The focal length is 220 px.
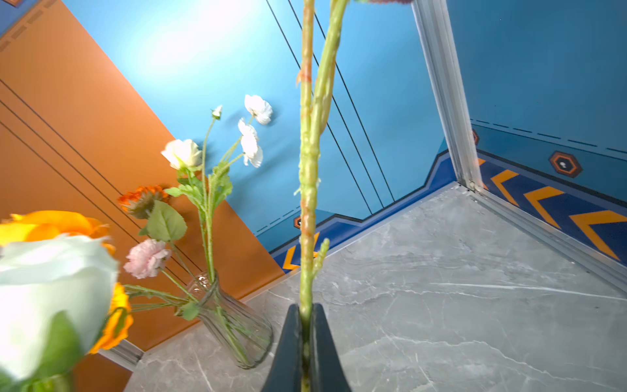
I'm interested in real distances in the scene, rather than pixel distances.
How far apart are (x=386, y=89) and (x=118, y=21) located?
556 mm

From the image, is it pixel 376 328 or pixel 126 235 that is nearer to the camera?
pixel 376 328

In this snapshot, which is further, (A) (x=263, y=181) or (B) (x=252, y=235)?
(B) (x=252, y=235)

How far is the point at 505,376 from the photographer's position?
0.955ft

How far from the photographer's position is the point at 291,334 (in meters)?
0.075

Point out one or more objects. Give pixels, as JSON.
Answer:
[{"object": "glass vase", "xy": [234, 332]}]

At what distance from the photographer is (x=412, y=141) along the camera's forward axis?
57.0cm

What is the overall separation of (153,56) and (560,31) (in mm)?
655

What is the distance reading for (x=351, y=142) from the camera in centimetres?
55.6

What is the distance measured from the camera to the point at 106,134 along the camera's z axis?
494mm

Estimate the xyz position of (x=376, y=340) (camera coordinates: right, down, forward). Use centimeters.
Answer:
(12.9, 26.0, 40.3)

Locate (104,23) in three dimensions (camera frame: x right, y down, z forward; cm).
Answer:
(-38.1, -29.4, 41.5)

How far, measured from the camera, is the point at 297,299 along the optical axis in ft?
1.877

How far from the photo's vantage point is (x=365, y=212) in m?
0.642

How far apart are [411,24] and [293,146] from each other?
0.348 metres

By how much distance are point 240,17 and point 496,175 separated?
2.132ft

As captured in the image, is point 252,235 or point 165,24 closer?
point 165,24

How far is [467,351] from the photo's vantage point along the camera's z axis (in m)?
0.329
